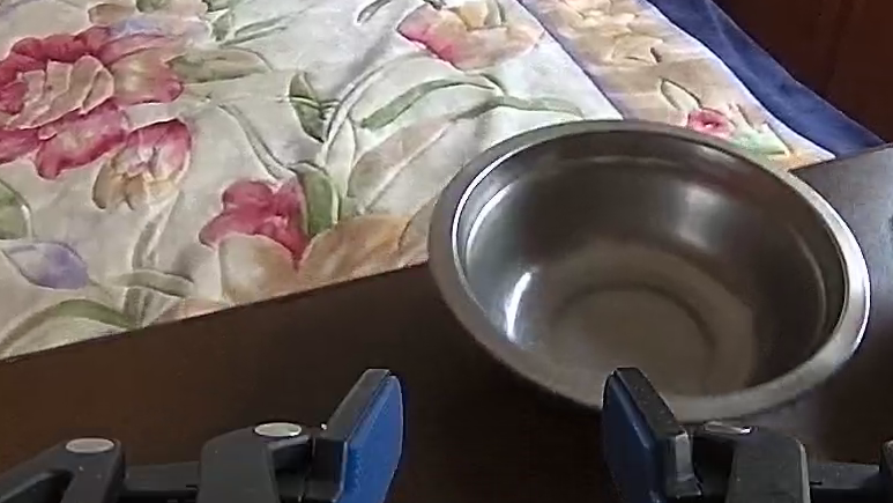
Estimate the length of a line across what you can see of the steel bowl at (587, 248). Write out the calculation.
Real size ~ 12.2 cm
Edges: (430, 241), (869, 298)
Size in pixels = sqrt((869 - 430)**2 + (298 - 241)**2) = 443 px
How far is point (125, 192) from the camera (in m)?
0.700
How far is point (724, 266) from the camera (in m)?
0.271
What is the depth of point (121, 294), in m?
0.612
